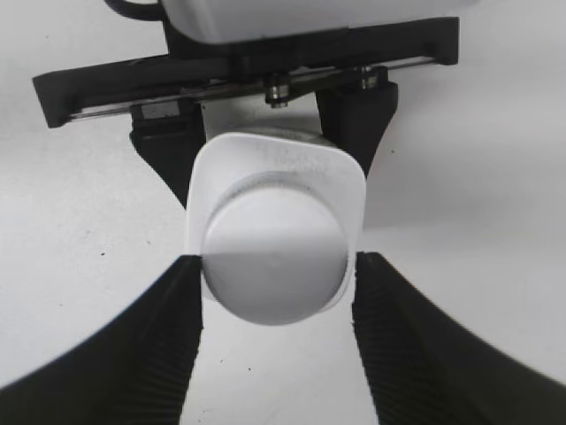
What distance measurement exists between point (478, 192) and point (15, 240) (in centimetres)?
25.2

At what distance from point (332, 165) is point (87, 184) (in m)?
0.155

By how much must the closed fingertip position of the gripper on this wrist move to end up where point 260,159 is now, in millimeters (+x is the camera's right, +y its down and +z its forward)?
(-6, -37, 13)

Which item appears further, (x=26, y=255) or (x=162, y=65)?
(x=26, y=255)

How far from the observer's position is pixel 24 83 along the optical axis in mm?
224

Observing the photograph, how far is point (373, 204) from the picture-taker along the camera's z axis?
0.238m

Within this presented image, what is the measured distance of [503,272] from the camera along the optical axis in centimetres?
24.5

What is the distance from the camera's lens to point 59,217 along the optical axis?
9.28 inches

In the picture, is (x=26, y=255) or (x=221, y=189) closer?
(x=221, y=189)

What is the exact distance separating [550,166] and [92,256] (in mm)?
253

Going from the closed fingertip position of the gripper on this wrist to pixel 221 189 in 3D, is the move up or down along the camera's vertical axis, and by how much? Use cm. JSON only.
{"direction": "up", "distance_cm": 2.7}

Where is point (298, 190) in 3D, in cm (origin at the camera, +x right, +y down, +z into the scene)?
(0.3, -0.1, 11.0)

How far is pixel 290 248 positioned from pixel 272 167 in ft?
0.104

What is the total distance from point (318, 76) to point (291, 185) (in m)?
0.066

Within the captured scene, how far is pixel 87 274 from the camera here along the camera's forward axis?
0.791 ft

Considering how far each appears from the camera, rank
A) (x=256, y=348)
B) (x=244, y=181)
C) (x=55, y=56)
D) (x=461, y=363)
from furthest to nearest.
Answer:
(x=256, y=348) → (x=55, y=56) → (x=244, y=181) → (x=461, y=363)

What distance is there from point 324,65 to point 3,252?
0.202m

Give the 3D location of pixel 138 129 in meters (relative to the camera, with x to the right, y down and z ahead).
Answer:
(-0.053, -0.024, 0.157)

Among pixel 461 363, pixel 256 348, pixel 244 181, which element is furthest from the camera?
pixel 256 348

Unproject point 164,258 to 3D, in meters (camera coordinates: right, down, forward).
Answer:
(-0.067, 0.034, 0.240)

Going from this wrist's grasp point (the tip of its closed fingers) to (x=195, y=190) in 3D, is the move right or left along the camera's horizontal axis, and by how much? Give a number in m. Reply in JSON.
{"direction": "left", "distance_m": 0.027}

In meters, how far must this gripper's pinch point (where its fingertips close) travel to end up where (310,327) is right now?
0.138

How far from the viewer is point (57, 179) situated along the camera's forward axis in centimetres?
23.2

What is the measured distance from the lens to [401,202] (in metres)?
0.238

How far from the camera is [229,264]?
0.111 metres

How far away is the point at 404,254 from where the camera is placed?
0.243 metres
